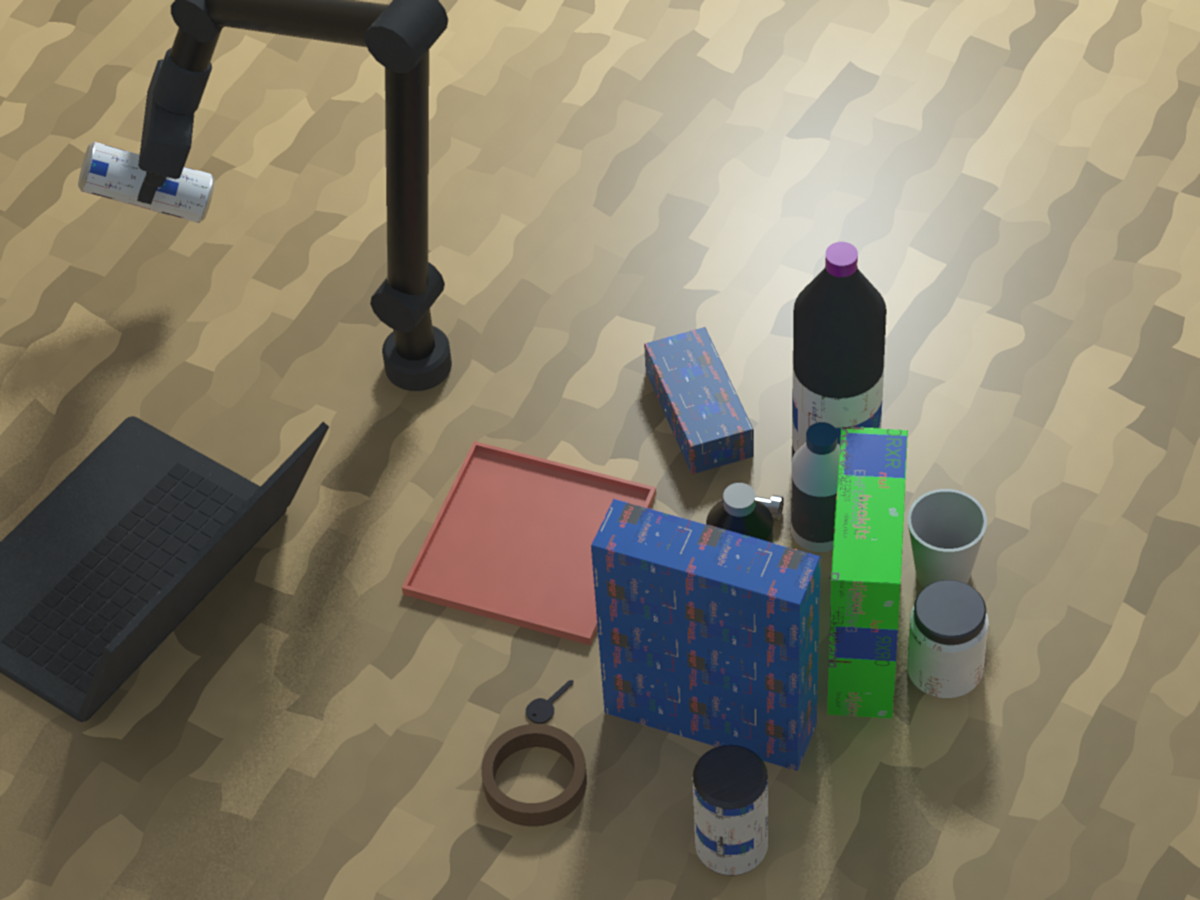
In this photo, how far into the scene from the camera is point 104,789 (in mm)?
2622

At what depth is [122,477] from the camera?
9.320ft

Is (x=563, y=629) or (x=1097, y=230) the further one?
(x=1097, y=230)

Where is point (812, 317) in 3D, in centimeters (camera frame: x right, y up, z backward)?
(19.8, 12.4, -261.8)

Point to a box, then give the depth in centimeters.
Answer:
[866, 572], 247.3 centimeters

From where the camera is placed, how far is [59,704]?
2.671 meters

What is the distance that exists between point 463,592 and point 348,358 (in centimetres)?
33.6

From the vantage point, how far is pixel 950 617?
2.577m

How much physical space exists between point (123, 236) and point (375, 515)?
494 millimetres

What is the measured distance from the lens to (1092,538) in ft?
9.026

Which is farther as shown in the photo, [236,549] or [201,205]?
[201,205]

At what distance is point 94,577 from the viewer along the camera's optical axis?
2.762 meters

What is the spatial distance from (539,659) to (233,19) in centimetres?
68.8

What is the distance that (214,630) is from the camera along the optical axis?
8.959 feet

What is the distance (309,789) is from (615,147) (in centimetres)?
87.5

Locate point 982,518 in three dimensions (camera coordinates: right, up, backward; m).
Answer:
(0.364, -0.065, -2.671)

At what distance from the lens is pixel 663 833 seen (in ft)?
8.412

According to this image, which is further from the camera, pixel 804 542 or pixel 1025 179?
pixel 1025 179
